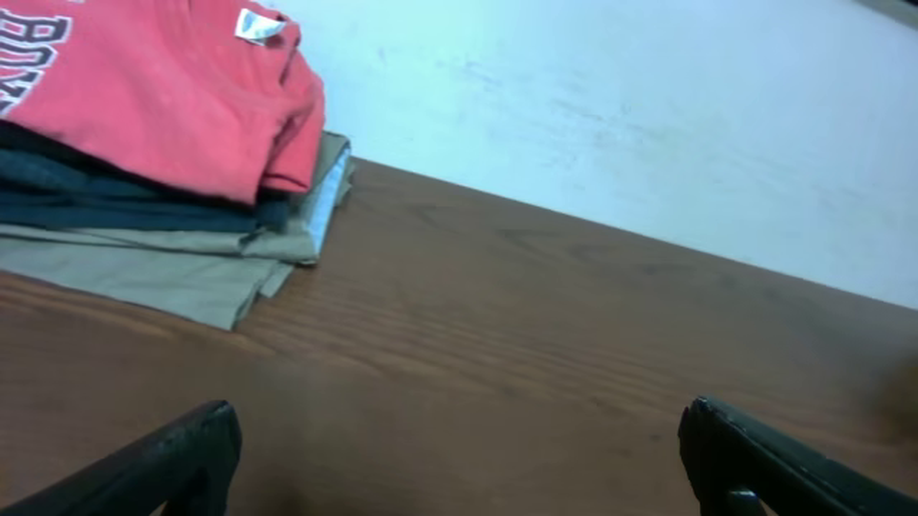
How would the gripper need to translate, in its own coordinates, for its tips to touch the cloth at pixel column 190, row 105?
left: 18.4 centimetres, then up: 2.8 centimetres, then forward: 25.4 centimetres
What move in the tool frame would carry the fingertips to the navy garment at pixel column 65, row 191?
left: 26.8 centimetres, then down: 2.4 centimetres, then forward: 22.8 centimetres
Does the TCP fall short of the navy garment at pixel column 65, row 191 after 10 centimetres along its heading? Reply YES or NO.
YES
